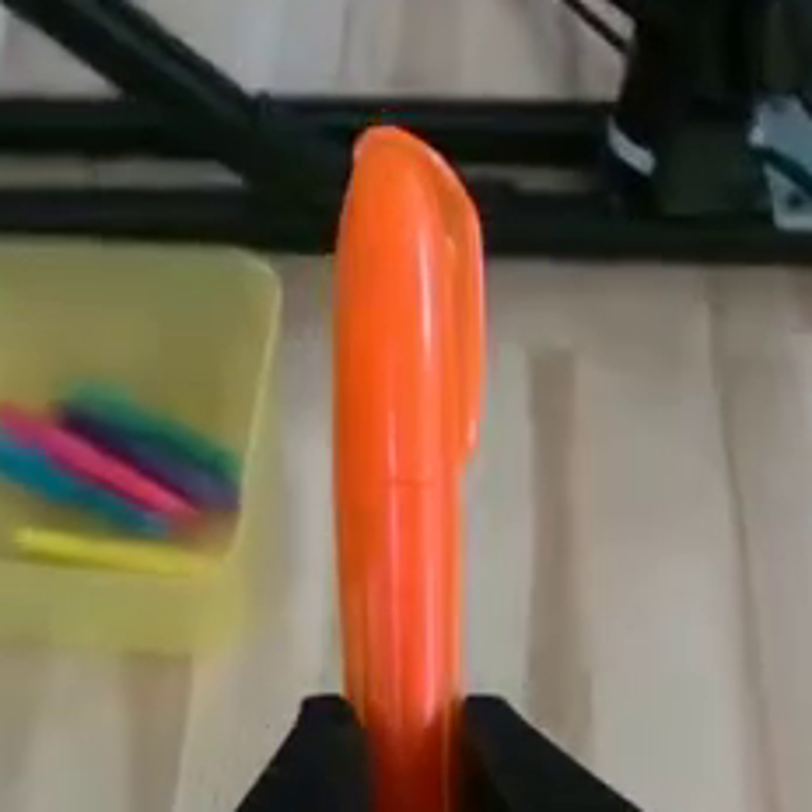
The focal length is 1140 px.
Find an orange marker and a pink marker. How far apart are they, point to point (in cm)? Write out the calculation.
Orange marker: pixel (407, 257), depth ~ 10.6 cm
Pink marker: pixel (33, 432), depth ~ 42.2 cm
Gap across the image ~ 11.5 cm
Depth gap = 42.2 - 10.6 = 31.6 cm
Distance = sqrt(gap across the image**2 + depth gap**2) = sqrt(11.5**2 + 31.6**2) = 33.6 cm
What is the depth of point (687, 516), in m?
0.40
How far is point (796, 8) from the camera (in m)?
0.36
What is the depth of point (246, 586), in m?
0.38
